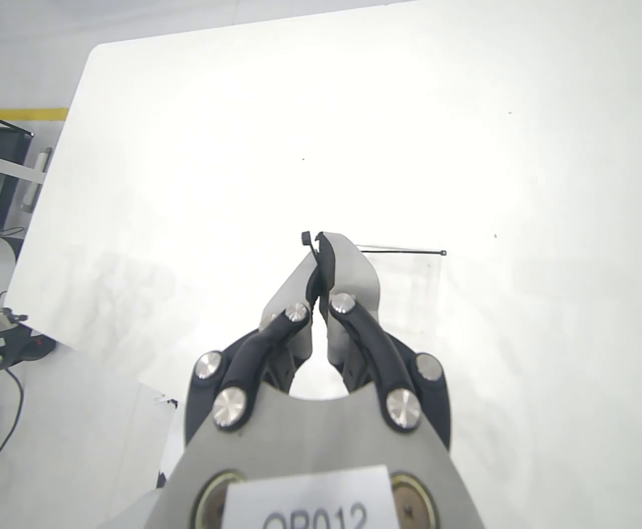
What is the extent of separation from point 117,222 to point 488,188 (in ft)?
1.817

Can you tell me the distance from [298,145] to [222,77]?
19.7 centimetres

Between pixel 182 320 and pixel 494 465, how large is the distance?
39.5 centimetres

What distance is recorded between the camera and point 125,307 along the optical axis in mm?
354

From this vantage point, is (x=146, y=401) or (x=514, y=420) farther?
(x=146, y=401)

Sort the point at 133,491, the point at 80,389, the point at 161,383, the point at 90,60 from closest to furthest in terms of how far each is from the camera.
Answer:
1. the point at 161,383
2. the point at 90,60
3. the point at 133,491
4. the point at 80,389

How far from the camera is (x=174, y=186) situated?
0.361m

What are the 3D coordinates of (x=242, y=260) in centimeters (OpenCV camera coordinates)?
(-11.3, 1.0, 31.2)

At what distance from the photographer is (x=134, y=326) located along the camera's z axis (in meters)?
0.344

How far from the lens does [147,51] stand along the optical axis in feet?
1.400

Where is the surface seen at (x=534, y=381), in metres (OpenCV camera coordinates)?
(0.196, 0.121, 0.211)

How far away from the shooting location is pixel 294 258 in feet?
0.955

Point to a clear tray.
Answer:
(427,300)

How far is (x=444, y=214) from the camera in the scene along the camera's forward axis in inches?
9.89

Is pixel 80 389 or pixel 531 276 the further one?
pixel 80 389

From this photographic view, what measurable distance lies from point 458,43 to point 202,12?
5.806 feet

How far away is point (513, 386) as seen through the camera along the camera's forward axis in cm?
21.4

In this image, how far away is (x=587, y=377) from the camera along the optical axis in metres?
0.201
